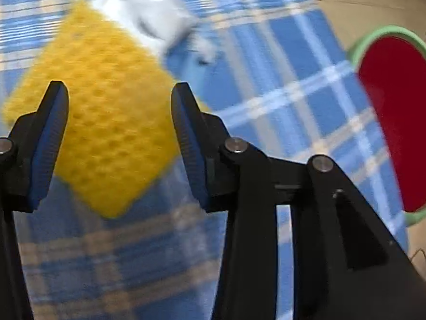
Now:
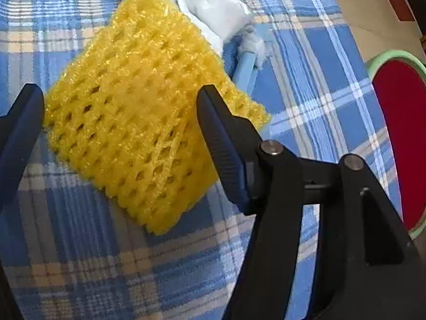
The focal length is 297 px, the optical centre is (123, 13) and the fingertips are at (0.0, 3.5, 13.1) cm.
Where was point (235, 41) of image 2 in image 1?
[182, 42]
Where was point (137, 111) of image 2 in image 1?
[81, 111]
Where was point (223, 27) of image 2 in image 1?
[164, 32]
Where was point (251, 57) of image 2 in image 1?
[195, 55]
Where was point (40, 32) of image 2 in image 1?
[11, 53]
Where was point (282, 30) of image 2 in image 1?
[240, 25]
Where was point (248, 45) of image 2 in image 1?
[191, 44]
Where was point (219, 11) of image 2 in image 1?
[159, 18]
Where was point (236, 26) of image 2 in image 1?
[178, 29]
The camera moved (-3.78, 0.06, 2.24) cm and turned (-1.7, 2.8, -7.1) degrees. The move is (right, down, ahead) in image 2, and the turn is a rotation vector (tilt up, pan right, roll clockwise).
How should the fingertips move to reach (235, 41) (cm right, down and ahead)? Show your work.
Match in image 1: (182, 42)
Lens distortion: small
Without the rotation = (182, 42) rotated by (1.7, -2.8, 7.1) degrees = (164, 39)
Shift in x = 164 - 235 = -71 px
Pixels from centre = 164 - 123 = 41 px
Depth = (focal length · move right - pixels from centre · move ahead) / shift = (297 · (-3.78) - 41 · 2.24) / (-71) = (-1122.66 - 91.84) / (-71) = -1214.5 / (-71) = 17.1 cm
Right of the camera ≈ 6.8 cm
Down from the camera ≈ 1.7 cm
Offset = (right, down, depth) - fingertips = (6.8, 1.7, 17.1) - (0.0, 3.5, 13.1) = (6.8, -1.8, 4.0) cm
Between the fingers? no
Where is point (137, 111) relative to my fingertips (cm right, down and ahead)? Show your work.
Match in image 1: (81, 111)
Lens distortion: small
Without the rotation = (81, 111) rotated by (1.7, -2.8, 7.1) degrees = (55, 95)
Shift in x = 55 - 137 = -82 px
Pixels from centre = 55 - 123 = -68 px
Depth = (focal length · move right - pixels from centre · move ahead) / shift = (297 · (-3.78) - (-68) · 2.24) / (-82) = (-1122.66 - (-152.32)) / (-82) = -970.34 / (-82) = 11.8 cm
Right of the camera = (x - centre x) · depth / focal length = (137 - 123) · 11.8 / 297 = 0.6 cm
Down from the camera = (y - centre y) · depth / focal length = (111 - 13) · 11.8 / 297 = 3.9 cm
Offset = (right, down, depth) - fingertips = (0.6, 3.9, 11.8) - (0.0, 3.5, 13.1) = (0.6, 0.4, -1.3) cm
Between the fingers? yes
